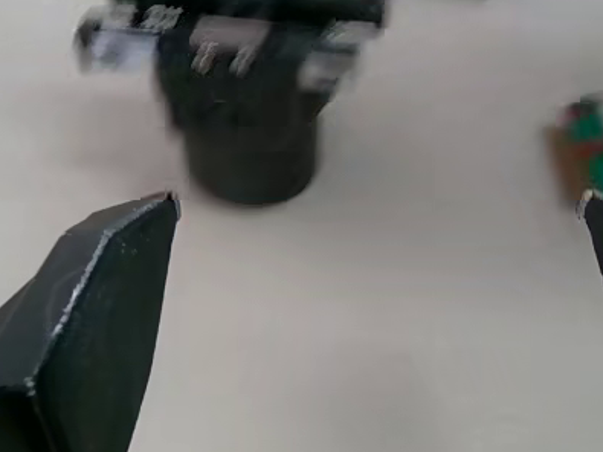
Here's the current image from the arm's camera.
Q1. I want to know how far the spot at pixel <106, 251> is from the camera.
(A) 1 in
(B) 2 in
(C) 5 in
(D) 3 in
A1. (D) 3 in

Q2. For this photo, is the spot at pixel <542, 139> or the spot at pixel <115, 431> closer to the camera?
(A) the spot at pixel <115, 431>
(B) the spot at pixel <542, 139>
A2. (A) the spot at pixel <115, 431>

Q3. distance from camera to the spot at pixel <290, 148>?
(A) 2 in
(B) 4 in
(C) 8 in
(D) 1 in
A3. (C) 8 in

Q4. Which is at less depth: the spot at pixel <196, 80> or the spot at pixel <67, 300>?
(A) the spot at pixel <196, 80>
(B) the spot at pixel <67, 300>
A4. (B) the spot at pixel <67, 300>

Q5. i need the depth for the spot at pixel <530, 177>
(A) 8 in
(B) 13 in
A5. (A) 8 in

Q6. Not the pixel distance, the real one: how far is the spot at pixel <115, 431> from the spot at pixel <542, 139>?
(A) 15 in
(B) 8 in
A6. (B) 8 in

